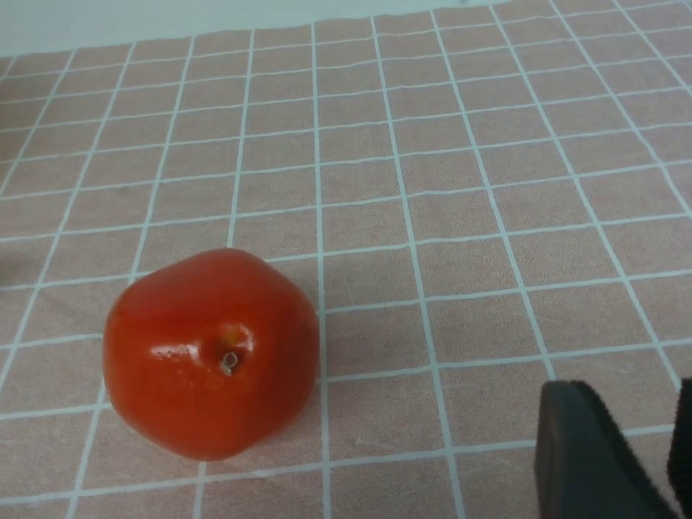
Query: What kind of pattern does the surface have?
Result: A grid of pale lines
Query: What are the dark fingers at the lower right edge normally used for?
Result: They are used for gripping and picking up objects.
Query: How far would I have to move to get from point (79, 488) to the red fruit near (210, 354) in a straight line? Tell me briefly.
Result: Close to 9.5 cm.
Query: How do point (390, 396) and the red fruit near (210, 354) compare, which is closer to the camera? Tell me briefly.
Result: That's the red fruit near (210, 354).
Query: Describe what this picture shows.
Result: A shiny red tomato sits on a brownish-pink surface with a grid of pale lines, with dark gripper fingers at the lower right.
